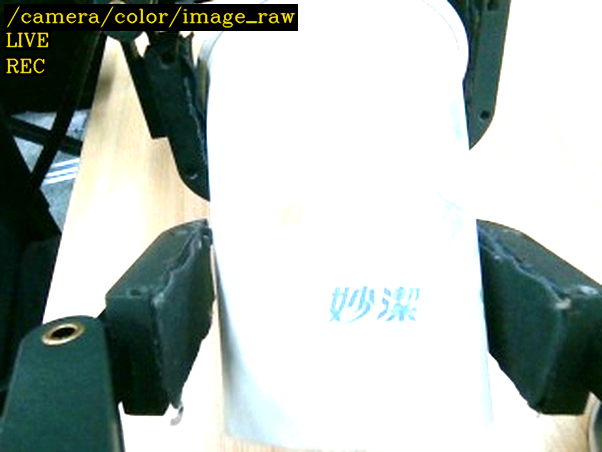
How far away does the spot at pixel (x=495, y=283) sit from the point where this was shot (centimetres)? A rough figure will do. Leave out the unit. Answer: 8
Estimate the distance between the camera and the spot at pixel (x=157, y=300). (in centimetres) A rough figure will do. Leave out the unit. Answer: 7
